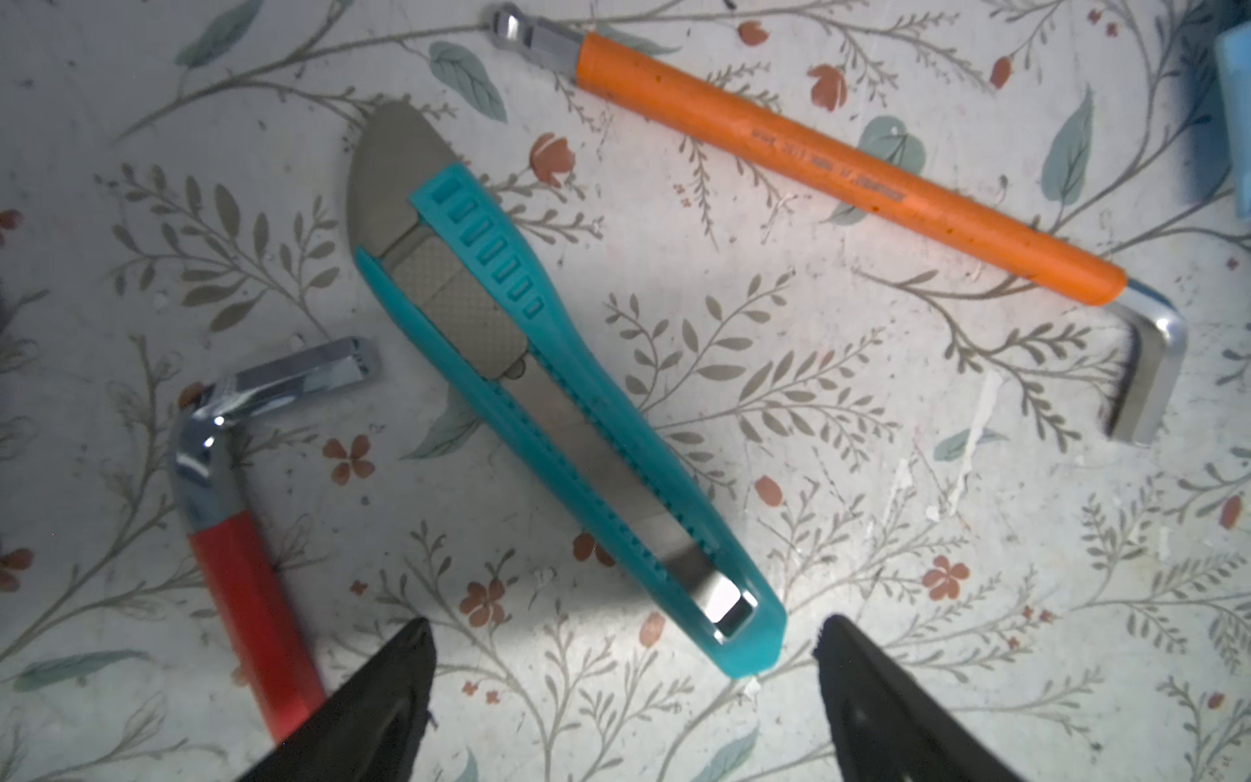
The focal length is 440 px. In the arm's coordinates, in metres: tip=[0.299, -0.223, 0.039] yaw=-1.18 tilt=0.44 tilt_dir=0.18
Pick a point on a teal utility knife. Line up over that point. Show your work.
Teal utility knife: at (453, 272)
Going straight down, the gripper lands at: (611, 583)
Error right in the picture ≈ -0.037 m
Error up in the picture ≈ 0.076 m
Picture right, in the arm's axes = (cos(yaw), sin(yaw)) = (cos(-1.18), sin(-1.18)) = (0.381, -0.925)
Picture up, in the arm's axes = (-sin(yaw), cos(yaw)) = (0.925, 0.381)
Move = error right · picture right + error up · picture up = -0.037 · (0.381, -0.925) + 0.076 · (0.925, 0.381) = (0.056, 0.063) m
New position = tip + move = (0.299, -0.223) + (0.056, 0.063) = (0.355, -0.160) m
Distance to move = √(0.056² + 0.063²) = 0.084 m
Lined up before moving (within 0.02 m)? 0.084 ≥ 0.02, so no
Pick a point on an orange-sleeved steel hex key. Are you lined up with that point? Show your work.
Orange-sleeved steel hex key: at (606, 66)
Going straight down, the gripper lands at: (611, 583)
Error right in the picture ≈ -0.003 m
Error up in the picture ≈ 0.122 m
Picture right, in the arm's axes = (cos(yaw), sin(yaw)) = (cos(-1.18), sin(-1.18)) = (0.381, -0.925)
Picture up, in the arm's axes = (-sin(yaw), cos(yaw)) = (0.925, 0.381)
Move = error right · picture right + error up · picture up = -0.003 · (0.381, -0.925) + 0.122 · (0.925, 0.381) = (0.112, 0.049) m
New position = tip + move = (0.299, -0.223) + (0.112, 0.049) = (0.411, -0.174) m
Distance to move = √(0.112² + 0.049²) = 0.122 m
Lined up (within 0.02 m)? 0.122 ≥ 0.02, so no
